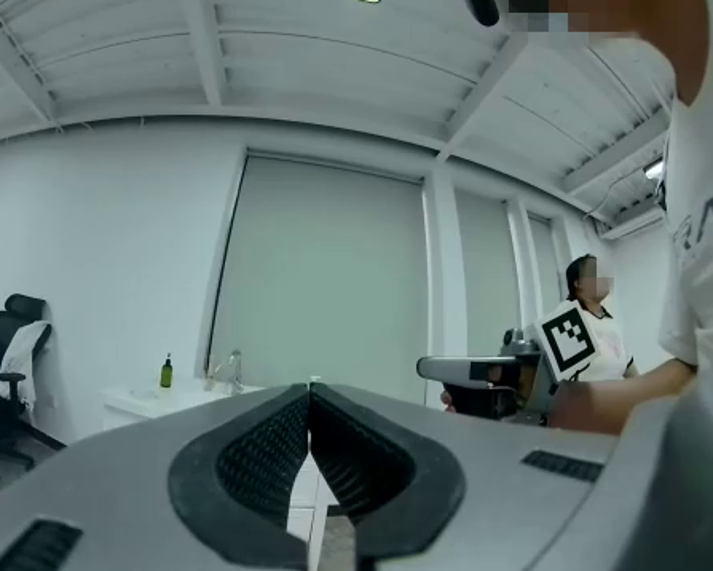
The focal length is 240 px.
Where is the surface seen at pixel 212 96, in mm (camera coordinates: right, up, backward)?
(-966, 1355, -1203)

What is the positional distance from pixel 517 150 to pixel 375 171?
147.8cm

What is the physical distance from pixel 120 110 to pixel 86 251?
1.245 metres

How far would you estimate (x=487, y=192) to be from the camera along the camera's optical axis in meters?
2.254

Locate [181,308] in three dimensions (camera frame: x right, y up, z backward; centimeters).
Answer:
(-102.5, -16.0, -118.7)

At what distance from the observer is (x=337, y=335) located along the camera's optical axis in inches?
63.77

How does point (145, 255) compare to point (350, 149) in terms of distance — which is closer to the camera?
point (145, 255)

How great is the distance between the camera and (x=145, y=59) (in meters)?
0.870

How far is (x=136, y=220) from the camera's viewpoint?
3.838ft

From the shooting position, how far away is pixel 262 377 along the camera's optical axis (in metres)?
1.425

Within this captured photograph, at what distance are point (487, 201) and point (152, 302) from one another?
299.0cm

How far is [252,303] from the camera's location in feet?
4.887

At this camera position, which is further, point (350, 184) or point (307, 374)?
point (350, 184)

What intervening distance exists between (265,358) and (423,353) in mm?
1119

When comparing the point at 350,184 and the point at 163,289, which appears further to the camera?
the point at 350,184

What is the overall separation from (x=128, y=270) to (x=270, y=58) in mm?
1759

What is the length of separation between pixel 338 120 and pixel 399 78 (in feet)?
1.795

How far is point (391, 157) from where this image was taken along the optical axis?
1857mm

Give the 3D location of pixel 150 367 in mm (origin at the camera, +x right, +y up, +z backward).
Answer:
(-1175, -525, -1069)

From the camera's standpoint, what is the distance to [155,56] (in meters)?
0.881

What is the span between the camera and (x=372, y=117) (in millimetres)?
1638
